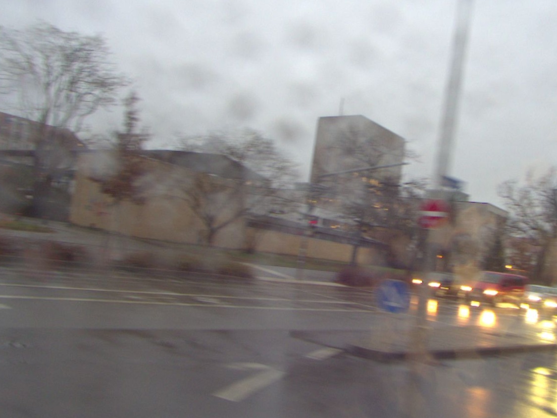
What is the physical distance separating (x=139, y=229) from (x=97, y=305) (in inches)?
1128

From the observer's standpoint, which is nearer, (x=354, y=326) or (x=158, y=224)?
(x=354, y=326)

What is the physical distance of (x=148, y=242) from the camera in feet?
108

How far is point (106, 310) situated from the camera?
9.46 metres

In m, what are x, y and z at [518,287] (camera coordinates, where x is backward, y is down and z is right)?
(-26.38, 4.29, 13.74)

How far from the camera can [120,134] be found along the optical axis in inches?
766

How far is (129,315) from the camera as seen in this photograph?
901 cm

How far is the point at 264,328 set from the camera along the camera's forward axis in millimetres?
9336

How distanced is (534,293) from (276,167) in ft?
59.3

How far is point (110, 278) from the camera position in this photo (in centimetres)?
1957

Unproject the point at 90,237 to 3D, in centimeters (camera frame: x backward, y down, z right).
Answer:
(-3040, 170, -1092)

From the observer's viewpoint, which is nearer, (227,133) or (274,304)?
(274,304)

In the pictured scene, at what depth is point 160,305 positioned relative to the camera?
35.6 feet

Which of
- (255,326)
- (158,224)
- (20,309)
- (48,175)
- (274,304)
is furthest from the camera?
(48,175)

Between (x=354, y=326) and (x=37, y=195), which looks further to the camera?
(x=37, y=195)

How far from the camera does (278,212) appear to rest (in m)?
34.5

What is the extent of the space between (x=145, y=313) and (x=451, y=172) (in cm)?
641

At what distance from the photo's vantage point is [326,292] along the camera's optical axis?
28.6 feet

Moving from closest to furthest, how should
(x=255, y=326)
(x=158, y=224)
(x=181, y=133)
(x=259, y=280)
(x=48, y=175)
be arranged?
(x=255, y=326) < (x=259, y=280) < (x=181, y=133) < (x=158, y=224) < (x=48, y=175)

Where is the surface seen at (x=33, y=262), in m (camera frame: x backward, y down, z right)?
(-17.35, 1.76, -8.07)

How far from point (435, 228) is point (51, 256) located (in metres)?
14.2

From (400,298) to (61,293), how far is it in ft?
23.8

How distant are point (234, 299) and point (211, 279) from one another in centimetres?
731
